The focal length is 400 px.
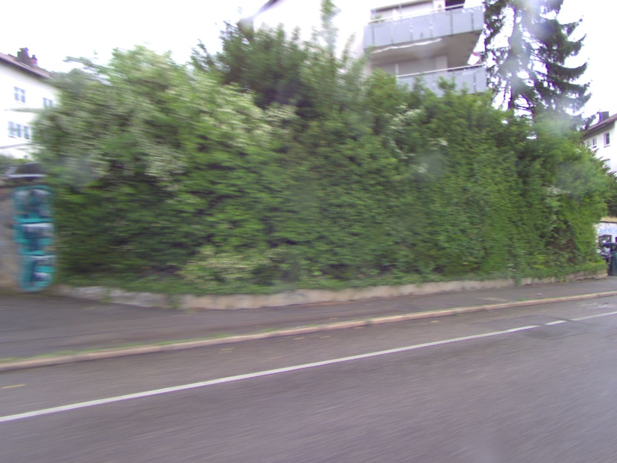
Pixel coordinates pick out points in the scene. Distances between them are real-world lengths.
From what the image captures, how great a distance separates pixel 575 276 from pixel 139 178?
16.6 m

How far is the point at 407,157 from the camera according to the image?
12.0 metres

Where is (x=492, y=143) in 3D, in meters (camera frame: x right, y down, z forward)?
(6.24, -2.85, 14.29)

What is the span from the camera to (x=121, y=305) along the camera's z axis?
8.16m

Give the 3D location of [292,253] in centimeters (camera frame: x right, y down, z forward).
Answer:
(-37, 48, 926)

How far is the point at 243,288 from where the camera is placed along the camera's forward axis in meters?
8.51

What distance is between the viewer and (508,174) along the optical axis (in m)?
14.3

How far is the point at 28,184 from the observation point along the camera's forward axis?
8.78 metres

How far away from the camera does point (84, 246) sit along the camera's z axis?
8.39 m

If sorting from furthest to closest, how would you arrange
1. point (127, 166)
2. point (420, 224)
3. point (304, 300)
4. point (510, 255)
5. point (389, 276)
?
1. point (510, 255)
2. point (420, 224)
3. point (389, 276)
4. point (304, 300)
5. point (127, 166)

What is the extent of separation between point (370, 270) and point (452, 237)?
3283 millimetres

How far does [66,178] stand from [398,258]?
27.1 feet

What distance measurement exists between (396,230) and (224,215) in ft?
16.2

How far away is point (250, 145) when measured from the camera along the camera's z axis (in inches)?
352

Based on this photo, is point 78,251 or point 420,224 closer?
point 78,251

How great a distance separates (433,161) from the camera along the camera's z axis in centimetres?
1205

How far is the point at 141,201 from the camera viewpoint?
8.24m

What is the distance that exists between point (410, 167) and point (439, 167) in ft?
3.84

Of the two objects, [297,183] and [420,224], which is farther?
[420,224]

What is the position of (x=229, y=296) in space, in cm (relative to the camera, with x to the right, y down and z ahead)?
(-167, 130, 837)

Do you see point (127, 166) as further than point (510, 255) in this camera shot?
No

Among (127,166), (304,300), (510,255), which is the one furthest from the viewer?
(510,255)

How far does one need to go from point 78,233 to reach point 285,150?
16.1ft
